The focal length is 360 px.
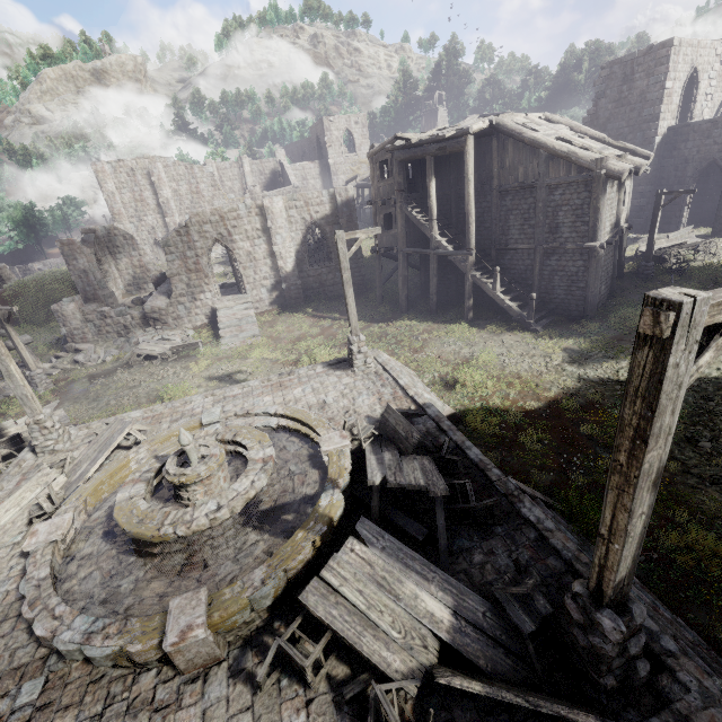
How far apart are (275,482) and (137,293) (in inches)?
1273

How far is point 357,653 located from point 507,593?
2.26 m

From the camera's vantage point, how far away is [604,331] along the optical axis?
53.0ft

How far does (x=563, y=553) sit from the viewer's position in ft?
19.2

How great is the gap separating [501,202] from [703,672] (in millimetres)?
19072

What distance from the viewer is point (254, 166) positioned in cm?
4850

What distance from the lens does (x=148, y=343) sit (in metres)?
21.9

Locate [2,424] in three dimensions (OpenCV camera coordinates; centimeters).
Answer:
(-1399, 249, 1410)

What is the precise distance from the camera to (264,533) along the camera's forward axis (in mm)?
6555

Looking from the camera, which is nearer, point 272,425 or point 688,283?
point 272,425

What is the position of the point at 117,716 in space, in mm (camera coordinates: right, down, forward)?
(-3238, 4741, 4809)

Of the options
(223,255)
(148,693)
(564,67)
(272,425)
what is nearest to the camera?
(148,693)

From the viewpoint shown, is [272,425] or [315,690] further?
[272,425]

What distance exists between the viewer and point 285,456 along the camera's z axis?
8469 mm

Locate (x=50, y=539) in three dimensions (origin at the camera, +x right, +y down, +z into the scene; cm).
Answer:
(-584, 336, 679)

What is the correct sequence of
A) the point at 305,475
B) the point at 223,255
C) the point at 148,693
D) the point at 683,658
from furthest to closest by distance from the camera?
1. the point at 223,255
2. the point at 305,475
3. the point at 148,693
4. the point at 683,658

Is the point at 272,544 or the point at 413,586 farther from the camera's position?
the point at 272,544

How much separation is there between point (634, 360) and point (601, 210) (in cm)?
1647

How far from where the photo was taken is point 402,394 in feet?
36.9

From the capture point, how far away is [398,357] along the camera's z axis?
17.3m

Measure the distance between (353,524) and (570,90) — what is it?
79.3m

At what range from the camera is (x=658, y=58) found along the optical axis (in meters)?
22.0

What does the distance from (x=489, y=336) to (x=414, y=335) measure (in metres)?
3.80
